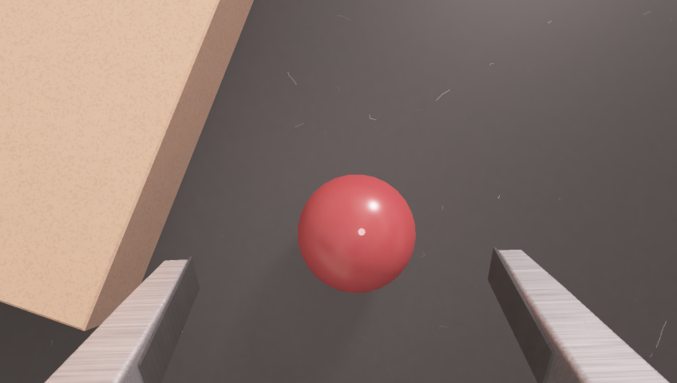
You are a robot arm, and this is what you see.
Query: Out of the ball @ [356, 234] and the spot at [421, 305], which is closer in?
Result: The ball @ [356, 234]
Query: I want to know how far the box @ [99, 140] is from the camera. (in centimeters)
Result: 14.4cm
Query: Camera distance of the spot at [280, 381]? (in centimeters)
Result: 16.9cm
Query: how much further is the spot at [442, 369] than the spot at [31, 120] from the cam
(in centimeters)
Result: 2.8cm
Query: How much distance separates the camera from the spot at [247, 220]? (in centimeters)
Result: 17.6cm
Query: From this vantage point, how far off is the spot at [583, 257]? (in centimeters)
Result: 18.0cm
